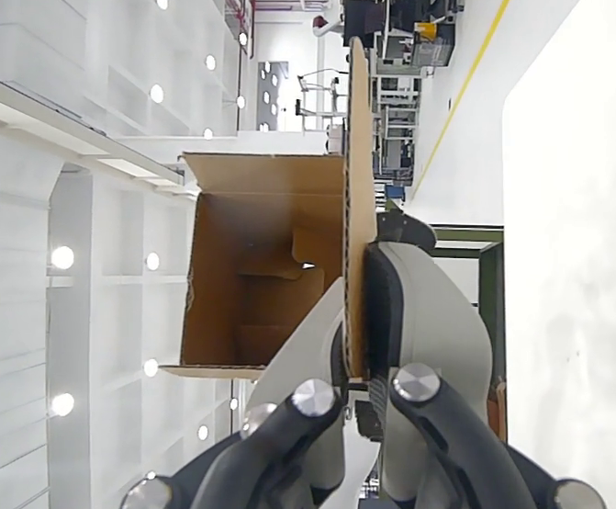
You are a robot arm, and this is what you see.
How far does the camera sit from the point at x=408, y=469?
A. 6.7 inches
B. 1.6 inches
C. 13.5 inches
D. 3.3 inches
D

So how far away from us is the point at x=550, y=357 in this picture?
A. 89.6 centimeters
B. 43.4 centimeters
B

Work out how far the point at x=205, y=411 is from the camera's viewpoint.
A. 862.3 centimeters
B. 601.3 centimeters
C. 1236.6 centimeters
B

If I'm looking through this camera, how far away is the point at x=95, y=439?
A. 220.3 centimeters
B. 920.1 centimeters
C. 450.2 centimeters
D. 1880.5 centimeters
C

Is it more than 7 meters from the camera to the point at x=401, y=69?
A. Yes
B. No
B

